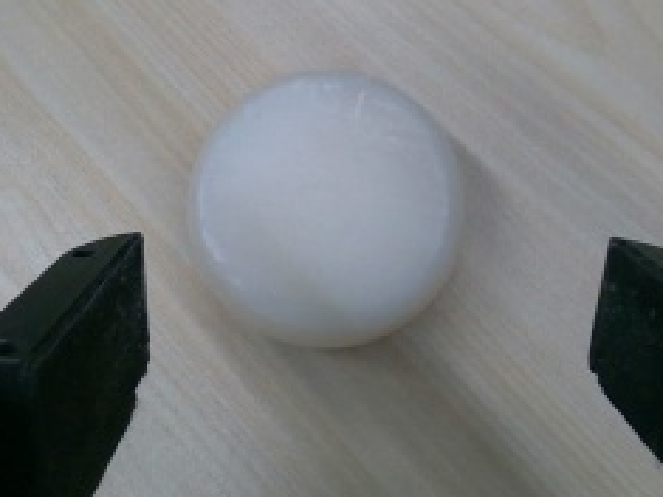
[INFO] width across the white ball: 2.4 inches
[INFO] sensor-to-white ball distance: 5.5 inches
